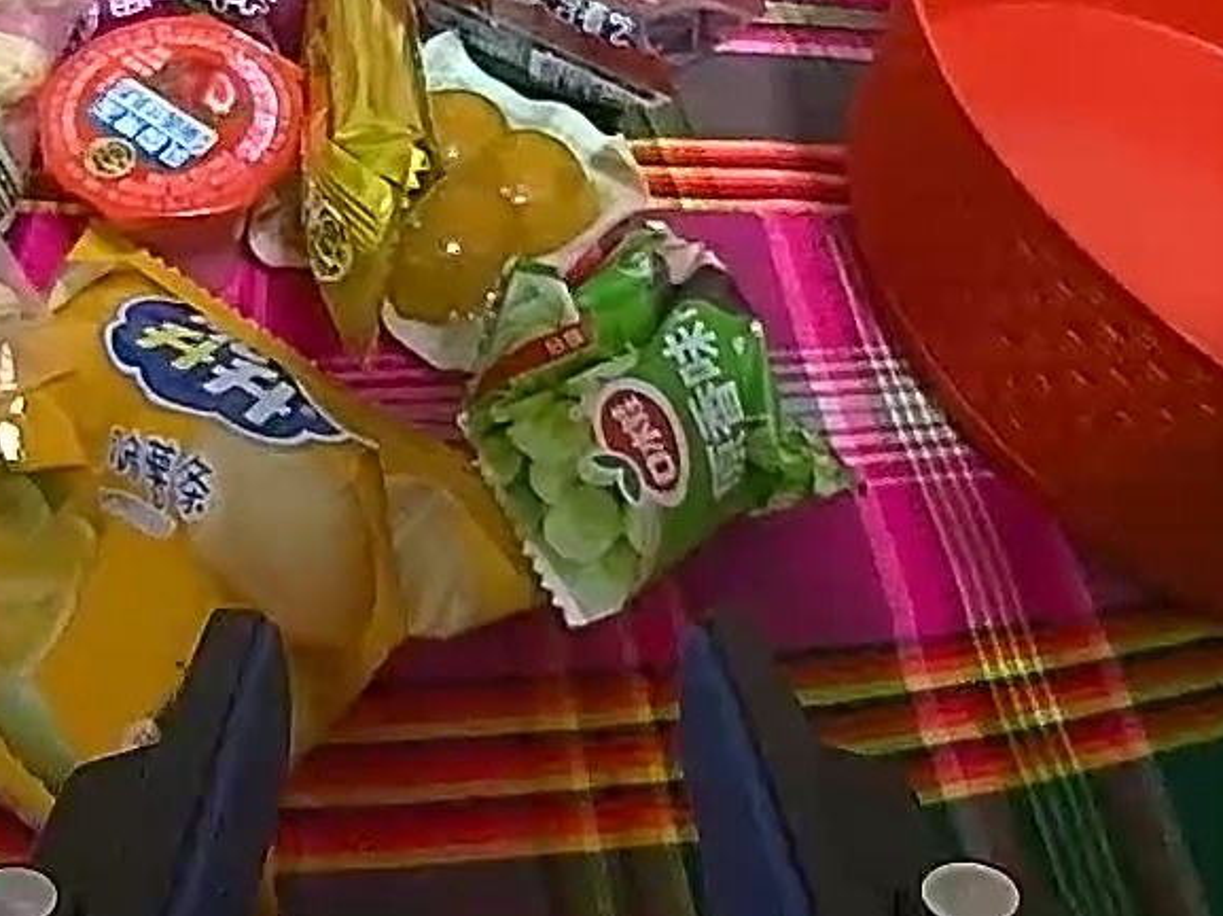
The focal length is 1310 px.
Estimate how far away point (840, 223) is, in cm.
28.3
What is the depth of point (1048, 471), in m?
0.225
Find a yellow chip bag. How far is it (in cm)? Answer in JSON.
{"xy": [28, 594], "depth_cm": 15.8}
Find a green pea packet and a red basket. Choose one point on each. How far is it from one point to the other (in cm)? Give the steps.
Green pea packet: at (628, 420), depth ≈ 19.4 cm
Red basket: at (1217, 240), depth ≈ 28.9 cm
Offset across the image ≈ 16.8 cm
Depth offset = 28.9 - 19.4 = 9.5 cm
Total distance = √(offset across the image² + depth offset²) = √(16.8² + 9.5²) = 19.3 cm
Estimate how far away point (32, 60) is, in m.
0.222
